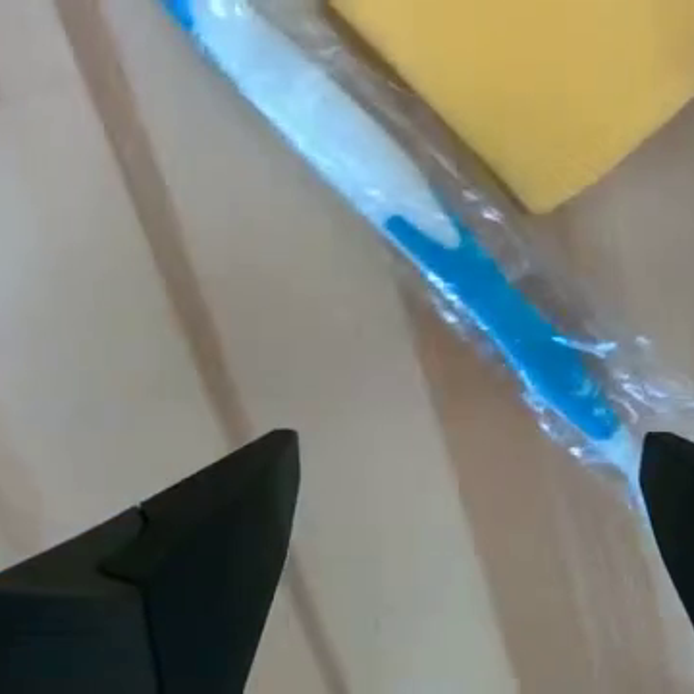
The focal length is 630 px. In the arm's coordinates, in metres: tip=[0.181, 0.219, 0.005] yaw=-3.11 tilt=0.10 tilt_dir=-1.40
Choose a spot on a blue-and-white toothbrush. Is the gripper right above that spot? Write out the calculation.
Blue-and-white toothbrush: pixel (475, 292)
Where the gripper would land: (465, 419)
Offset right in the picture ~ 0.001 m
Offset up in the picture ~ 0.027 m
Picture right, in the arm's axes = (cos(yaw), sin(yaw)) = (cos(-3.11), sin(-3.11)) = (-1.000, -0.032)
Picture up, in the arm's axes = (-sin(yaw), cos(yaw)) = (0.032, -1.000)
Move = offset right * picture right + offset up * picture up = 0.001 * (-1.000, -0.032) + 0.027 * (0.032, -1.000) = (0.000, -0.027) m
Target = tip + move = (0.181, 0.219) + (0.000, -0.027) = (0.181, 0.192) m
Length of the move = sqrt(0.000**2 + (-0.027)**2) = 0.027 m
Lined up (within 0.02 m)? 0.027 >= 0.02, so no
